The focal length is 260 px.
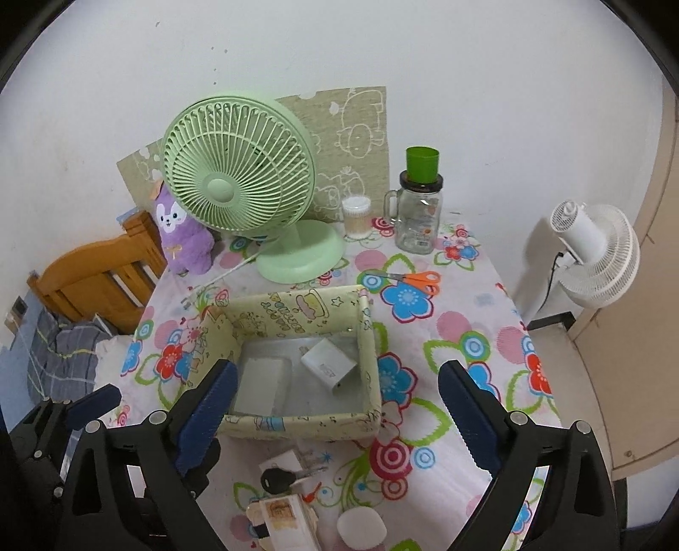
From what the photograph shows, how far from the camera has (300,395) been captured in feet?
1.006

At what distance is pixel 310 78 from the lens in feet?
1.116

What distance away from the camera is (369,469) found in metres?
0.242

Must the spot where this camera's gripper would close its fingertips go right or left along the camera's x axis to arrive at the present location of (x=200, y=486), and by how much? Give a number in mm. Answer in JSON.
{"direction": "left", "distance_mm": 63}

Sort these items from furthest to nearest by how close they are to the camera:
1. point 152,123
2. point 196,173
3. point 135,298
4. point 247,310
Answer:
point 135,298 → point 152,123 → point 247,310 → point 196,173

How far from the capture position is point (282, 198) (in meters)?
0.293

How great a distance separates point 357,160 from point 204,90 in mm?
335

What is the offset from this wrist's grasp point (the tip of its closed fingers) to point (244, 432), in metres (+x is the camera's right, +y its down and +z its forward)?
(-0.097, 0.110, 0.098)

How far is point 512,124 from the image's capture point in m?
0.383

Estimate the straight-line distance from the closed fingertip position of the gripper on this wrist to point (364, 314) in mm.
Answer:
143

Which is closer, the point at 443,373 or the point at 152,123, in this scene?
the point at 443,373

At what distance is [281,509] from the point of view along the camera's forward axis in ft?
0.634

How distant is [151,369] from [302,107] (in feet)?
1.757

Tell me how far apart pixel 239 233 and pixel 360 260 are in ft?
0.709

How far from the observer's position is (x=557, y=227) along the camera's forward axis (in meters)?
0.436

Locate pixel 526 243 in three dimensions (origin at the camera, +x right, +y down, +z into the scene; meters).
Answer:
(0.567, -0.141, 0.632)

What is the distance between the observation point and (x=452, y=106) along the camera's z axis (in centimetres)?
37.5

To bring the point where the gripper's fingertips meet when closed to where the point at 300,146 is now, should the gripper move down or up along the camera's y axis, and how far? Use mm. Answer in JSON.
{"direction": "up", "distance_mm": 193}

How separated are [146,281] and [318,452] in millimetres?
696

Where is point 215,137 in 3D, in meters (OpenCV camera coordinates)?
(-0.128, -0.160, 0.218)

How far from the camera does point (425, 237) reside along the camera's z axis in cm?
41.9

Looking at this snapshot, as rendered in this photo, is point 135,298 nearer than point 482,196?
No

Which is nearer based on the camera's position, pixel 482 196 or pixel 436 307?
pixel 436 307

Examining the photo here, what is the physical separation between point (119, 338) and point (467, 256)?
830mm

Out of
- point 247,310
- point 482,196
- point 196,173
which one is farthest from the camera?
point 482,196

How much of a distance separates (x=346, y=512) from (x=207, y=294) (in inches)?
16.96

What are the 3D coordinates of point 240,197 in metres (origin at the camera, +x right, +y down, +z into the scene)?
(-0.114, -0.109, 0.280)
